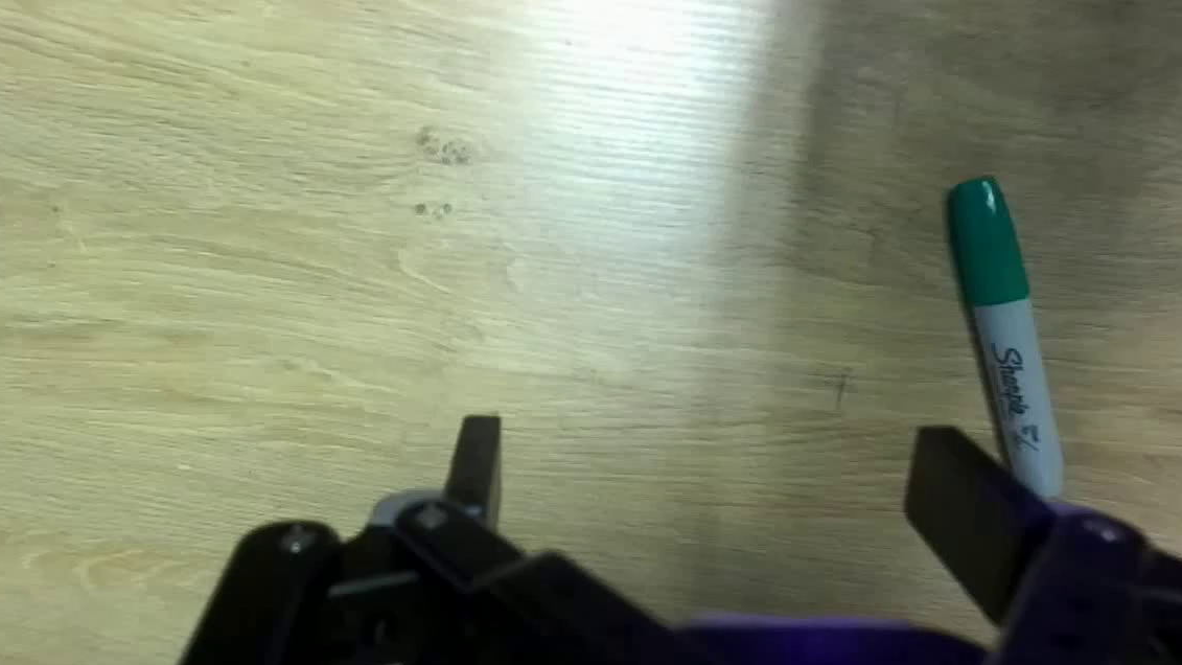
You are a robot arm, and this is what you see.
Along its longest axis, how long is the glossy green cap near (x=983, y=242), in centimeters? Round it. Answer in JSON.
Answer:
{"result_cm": 5}
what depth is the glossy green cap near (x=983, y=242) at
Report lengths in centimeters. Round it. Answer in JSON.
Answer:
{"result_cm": 30}
